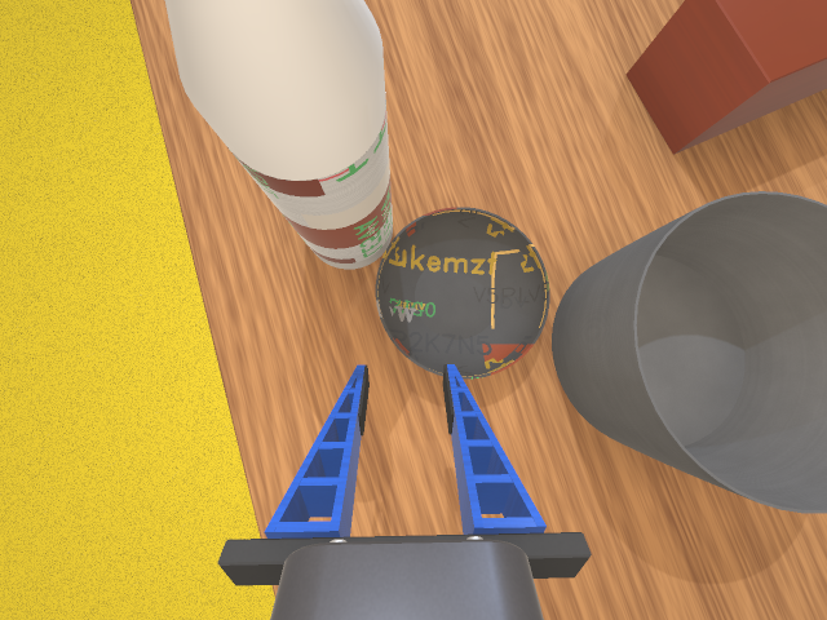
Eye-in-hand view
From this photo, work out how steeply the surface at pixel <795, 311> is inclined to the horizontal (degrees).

88°

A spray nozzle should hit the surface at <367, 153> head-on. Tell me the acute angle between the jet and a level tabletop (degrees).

0°

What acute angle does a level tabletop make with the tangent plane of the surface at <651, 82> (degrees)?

90°

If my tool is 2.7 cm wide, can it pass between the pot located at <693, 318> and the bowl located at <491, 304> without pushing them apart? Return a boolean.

False

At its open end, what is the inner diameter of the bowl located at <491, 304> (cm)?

10.9 cm

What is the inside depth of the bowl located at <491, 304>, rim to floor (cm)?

2.6 cm

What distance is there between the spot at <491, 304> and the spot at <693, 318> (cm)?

14.8 cm

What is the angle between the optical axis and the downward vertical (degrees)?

9°

